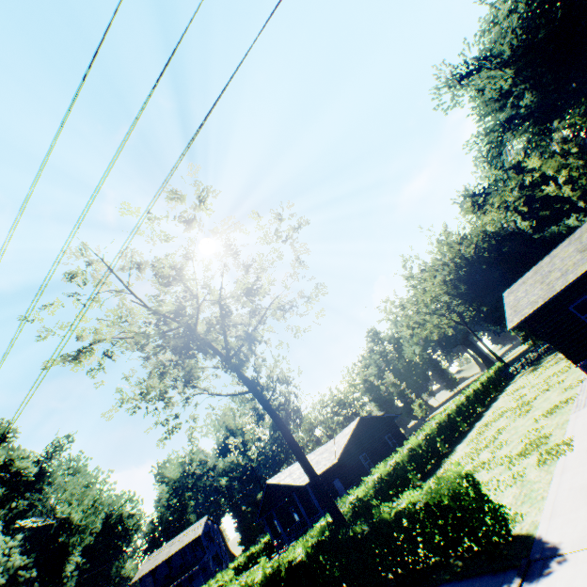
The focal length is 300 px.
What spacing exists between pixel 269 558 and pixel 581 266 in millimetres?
48517

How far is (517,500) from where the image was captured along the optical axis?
33.7ft

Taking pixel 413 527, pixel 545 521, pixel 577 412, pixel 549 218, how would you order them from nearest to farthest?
pixel 545 521, pixel 413 527, pixel 577 412, pixel 549 218

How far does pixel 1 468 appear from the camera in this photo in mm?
28436

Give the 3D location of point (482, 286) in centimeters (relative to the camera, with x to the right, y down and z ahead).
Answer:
(2509, -91, 3975)

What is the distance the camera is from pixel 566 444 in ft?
37.5

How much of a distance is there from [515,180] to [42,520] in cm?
6932

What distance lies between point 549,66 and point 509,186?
2051 centimetres

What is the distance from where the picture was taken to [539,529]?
8138mm

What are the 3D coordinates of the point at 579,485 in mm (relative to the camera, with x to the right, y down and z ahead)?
(8325, 5594, 8654)

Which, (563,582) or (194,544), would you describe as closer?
(563,582)

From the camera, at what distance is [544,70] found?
30.7 m

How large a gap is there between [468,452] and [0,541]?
106 ft

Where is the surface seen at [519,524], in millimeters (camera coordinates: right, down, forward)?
(6794, 6936, 8958)

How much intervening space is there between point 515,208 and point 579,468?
5208 centimetres

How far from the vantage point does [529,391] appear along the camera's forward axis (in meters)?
24.9

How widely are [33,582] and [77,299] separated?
28.6 metres

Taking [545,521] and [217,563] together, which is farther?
[217,563]

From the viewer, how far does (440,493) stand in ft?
30.6

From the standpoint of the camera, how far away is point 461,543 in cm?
901

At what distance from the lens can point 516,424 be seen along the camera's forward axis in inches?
736

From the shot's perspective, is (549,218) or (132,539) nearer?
(549,218)

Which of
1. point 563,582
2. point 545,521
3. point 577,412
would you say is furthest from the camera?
point 577,412
